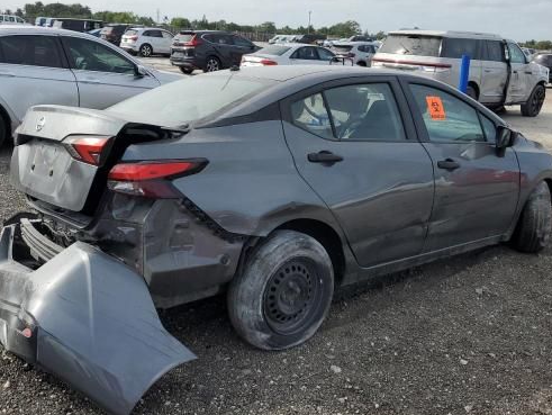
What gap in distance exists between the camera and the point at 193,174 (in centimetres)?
296

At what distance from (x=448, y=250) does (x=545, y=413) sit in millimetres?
1538

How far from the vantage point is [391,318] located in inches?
152

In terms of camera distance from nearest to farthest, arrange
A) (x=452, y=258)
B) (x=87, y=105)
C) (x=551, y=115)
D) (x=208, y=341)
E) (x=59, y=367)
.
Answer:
1. (x=59, y=367)
2. (x=208, y=341)
3. (x=452, y=258)
4. (x=87, y=105)
5. (x=551, y=115)

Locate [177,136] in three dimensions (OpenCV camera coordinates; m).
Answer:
(-0.49, -0.35, 3.06)

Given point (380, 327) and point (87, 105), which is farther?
point (87, 105)

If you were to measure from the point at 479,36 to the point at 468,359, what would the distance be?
11.8 meters

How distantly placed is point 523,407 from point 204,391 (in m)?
1.55

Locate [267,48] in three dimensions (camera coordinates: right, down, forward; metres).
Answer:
(-0.26, -4.58, 17.82)

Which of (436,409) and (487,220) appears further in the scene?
(487,220)

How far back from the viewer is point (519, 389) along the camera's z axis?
3.16 meters

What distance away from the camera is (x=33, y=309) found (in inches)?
111

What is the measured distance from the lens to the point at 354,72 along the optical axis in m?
3.90

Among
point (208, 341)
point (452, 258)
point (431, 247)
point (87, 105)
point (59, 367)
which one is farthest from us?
point (87, 105)

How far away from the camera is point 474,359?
3443 mm

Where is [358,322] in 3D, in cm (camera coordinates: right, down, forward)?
(51, 71, 381)

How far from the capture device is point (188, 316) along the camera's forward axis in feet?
12.3

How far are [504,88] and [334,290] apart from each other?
1183cm

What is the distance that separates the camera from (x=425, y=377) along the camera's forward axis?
3232 mm

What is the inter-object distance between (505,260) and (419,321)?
1482mm

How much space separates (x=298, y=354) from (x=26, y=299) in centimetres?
144

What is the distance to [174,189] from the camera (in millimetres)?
2889

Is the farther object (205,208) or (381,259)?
(381,259)
